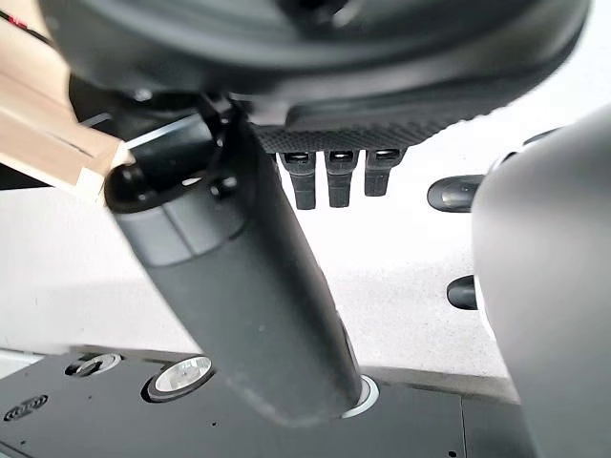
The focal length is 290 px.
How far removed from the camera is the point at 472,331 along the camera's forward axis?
1.817ft

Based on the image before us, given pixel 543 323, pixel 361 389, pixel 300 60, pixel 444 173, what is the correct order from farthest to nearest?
1. pixel 444 173
2. pixel 543 323
3. pixel 361 389
4. pixel 300 60

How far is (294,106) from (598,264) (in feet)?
0.54

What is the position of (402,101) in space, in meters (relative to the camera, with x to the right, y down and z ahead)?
(0.020, -0.028, 0.060)

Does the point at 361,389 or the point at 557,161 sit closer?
the point at 361,389

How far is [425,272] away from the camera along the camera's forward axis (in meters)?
0.56

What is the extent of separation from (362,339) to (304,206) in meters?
0.55

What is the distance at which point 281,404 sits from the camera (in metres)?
0.08

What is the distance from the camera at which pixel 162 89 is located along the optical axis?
0.167 feet

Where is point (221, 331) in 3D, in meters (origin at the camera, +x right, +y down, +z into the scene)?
(-0.019, 0.021, 0.065)

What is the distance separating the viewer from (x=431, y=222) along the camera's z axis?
1.781 feet

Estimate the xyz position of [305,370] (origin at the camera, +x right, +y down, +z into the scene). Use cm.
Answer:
(0.0, 3.7, 7.9)

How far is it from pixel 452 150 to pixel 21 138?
60.4cm

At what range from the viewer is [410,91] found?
0.06 m

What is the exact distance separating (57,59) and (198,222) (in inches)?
15.25

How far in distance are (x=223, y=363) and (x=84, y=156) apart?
36.6 cm

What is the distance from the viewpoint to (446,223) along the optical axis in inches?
21.04

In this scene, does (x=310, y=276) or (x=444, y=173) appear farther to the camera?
(x=444, y=173)

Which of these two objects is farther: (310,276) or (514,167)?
(514,167)

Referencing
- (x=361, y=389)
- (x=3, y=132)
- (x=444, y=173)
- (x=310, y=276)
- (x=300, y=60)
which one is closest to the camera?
(x=300, y=60)

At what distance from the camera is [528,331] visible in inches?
5.88

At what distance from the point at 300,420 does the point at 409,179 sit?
522mm

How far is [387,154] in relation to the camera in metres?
0.12
